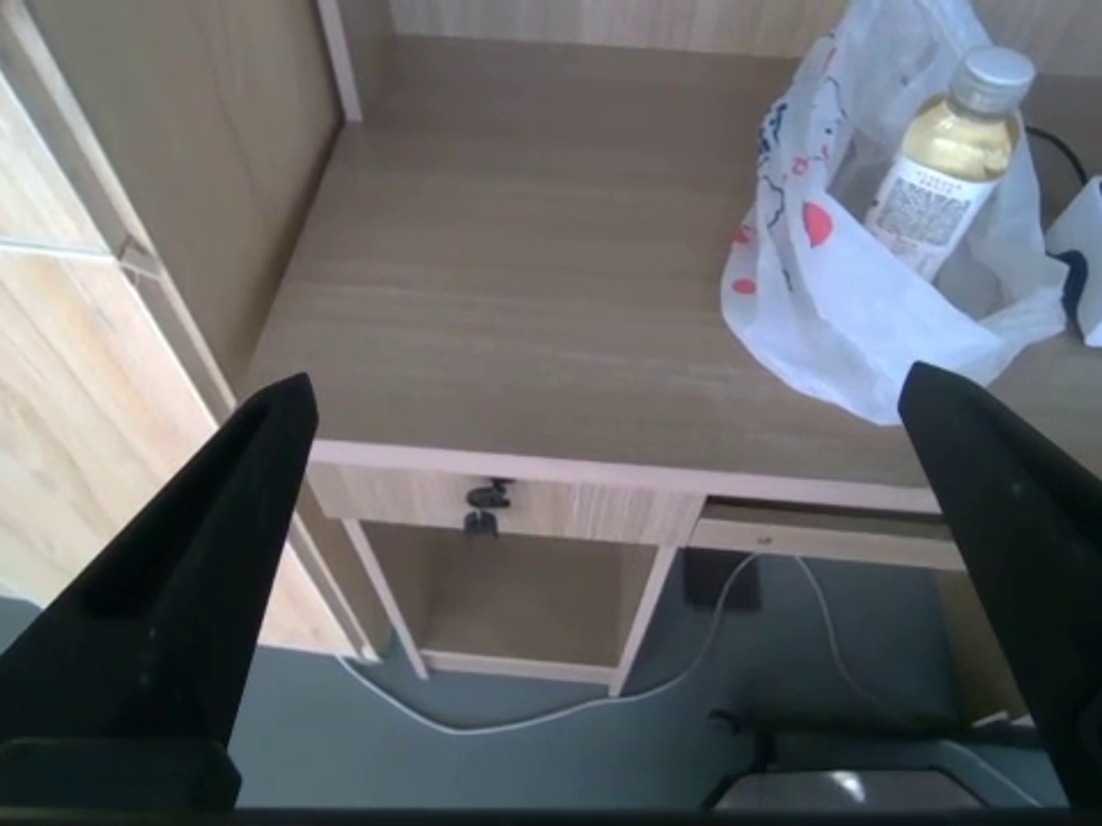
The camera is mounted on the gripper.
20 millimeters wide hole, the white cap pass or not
No
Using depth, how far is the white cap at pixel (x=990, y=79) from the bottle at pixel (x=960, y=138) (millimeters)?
The vector from the white cap at pixel (x=990, y=79) to the bottle at pixel (x=960, y=138) has a length of 33 millimeters.
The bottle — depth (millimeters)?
The camera sees the bottle at a depth of 422 millimeters.
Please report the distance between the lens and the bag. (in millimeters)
The bag is at a depth of 449 millimeters.
